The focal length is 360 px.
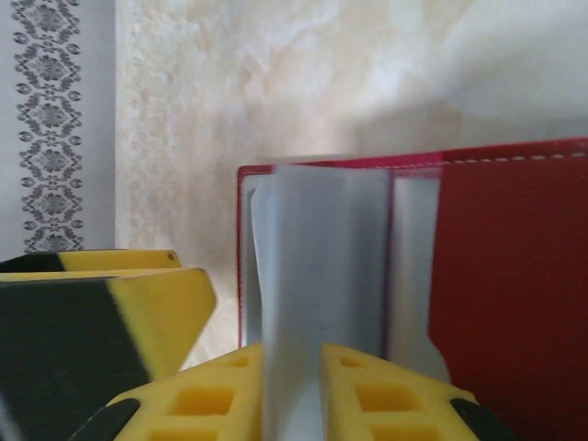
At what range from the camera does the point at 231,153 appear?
7.11 inches

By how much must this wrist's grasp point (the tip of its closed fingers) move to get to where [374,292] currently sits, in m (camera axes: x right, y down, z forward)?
(0.021, -0.017, 0.005)

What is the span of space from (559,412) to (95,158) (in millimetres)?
574

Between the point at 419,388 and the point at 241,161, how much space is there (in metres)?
0.131

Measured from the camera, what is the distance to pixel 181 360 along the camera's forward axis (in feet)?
0.349

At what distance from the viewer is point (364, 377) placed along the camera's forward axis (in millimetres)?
72

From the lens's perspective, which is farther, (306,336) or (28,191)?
(28,191)

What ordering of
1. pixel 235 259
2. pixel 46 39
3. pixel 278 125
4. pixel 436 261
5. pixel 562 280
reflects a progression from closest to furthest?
pixel 562 280 < pixel 436 261 < pixel 278 125 < pixel 235 259 < pixel 46 39

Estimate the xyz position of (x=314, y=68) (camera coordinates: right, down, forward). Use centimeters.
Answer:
(0.7, -5.4, 12.4)

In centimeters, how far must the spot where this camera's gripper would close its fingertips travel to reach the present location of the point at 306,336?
0.7

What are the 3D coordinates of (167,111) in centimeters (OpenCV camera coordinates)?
(-9.5, -8.4, 26.9)

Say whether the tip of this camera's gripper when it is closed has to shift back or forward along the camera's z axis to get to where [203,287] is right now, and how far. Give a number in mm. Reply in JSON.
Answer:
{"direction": "forward", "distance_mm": 31}

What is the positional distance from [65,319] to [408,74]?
4.17 inches

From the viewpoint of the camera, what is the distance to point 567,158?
61mm

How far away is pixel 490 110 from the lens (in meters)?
0.076

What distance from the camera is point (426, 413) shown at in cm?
5.9

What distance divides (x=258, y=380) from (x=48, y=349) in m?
0.054

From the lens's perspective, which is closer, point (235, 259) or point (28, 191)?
point (235, 259)

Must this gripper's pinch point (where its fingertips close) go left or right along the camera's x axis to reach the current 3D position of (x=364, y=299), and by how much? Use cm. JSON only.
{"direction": "right", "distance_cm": 1.8}

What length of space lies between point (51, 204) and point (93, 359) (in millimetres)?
503

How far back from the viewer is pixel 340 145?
115 millimetres

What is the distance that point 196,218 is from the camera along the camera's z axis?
227 mm

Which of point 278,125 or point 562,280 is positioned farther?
point 278,125

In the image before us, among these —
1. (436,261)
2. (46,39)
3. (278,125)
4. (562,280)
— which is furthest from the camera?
(46,39)

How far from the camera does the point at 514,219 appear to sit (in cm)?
6.8

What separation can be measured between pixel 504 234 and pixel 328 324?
0.048m

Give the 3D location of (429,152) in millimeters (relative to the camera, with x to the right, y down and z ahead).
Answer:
(33, -18, 88)
